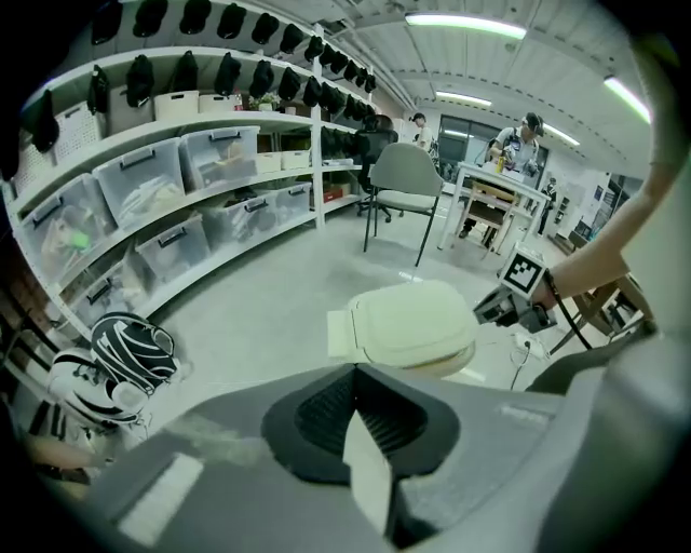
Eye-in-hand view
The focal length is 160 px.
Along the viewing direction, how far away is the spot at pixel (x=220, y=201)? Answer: 87.6 centimetres.
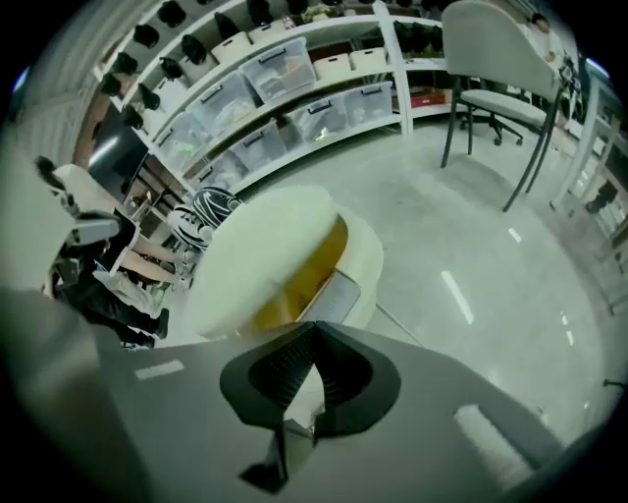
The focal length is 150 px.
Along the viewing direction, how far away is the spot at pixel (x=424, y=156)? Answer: 75.9 centimetres.
